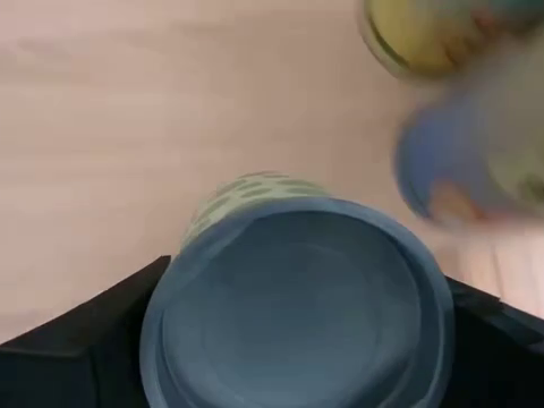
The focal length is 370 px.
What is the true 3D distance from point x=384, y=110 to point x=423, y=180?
The direct distance between point x=384, y=110 and point x=423, y=180 works out to 4.5 cm.
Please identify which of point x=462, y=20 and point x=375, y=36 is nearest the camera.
Weighing point x=462, y=20 against point x=375, y=36 for camera distance, the nearer is point x=462, y=20.
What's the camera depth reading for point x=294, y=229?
In camera coordinates, point x=294, y=229 has a depth of 8.4 cm.
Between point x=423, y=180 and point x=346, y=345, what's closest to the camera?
When point x=423, y=180 and point x=346, y=345 are compared by distance to the camera, the closer is point x=346, y=345.
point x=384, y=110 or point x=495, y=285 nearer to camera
For point x=384, y=110 versus point x=495, y=285, closer to the camera is point x=384, y=110.
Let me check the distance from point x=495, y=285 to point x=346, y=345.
Point x=495, y=285 and point x=346, y=345 sit about 18.3 cm from each other.
